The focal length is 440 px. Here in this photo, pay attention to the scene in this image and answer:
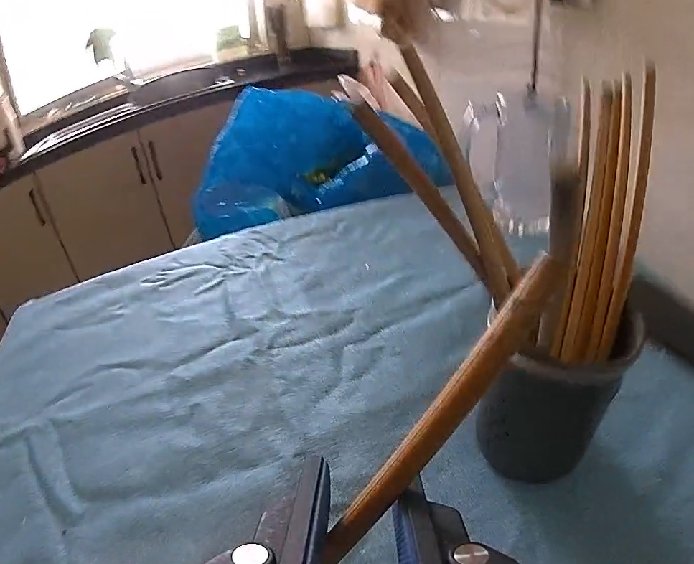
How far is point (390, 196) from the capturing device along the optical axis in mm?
606

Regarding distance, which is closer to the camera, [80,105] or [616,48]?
[616,48]

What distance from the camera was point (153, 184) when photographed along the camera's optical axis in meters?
1.294

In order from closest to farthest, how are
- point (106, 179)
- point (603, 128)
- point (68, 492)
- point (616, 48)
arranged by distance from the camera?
point (603, 128), point (68, 492), point (616, 48), point (106, 179)

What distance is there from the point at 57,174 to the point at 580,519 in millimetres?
1492

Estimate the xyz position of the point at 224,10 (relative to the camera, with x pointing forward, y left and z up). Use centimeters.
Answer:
(160.5, 52.8, 120.4)

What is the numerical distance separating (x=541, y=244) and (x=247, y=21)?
177.3cm

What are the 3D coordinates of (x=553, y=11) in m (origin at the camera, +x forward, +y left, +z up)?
(0.531, -0.304, 0.433)

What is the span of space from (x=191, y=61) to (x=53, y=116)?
643 mm

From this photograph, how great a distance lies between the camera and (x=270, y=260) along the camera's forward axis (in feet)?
1.466

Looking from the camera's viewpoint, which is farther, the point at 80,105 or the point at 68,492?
the point at 80,105

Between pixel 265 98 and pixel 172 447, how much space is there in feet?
1.969

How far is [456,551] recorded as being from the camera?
6.9cm

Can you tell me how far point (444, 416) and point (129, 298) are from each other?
412mm

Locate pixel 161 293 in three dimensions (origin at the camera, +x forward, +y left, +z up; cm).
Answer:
(41.8, 18.6, -0.6)

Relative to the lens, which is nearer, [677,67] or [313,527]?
[313,527]

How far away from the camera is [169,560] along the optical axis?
193 millimetres

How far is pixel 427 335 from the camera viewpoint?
33.0 centimetres

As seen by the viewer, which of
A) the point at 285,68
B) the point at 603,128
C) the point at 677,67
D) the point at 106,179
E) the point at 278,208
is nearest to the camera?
the point at 603,128

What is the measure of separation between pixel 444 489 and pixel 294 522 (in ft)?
0.559

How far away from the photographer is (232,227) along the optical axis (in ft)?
2.184

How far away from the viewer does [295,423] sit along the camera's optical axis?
271mm

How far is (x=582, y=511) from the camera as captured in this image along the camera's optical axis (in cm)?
19.6
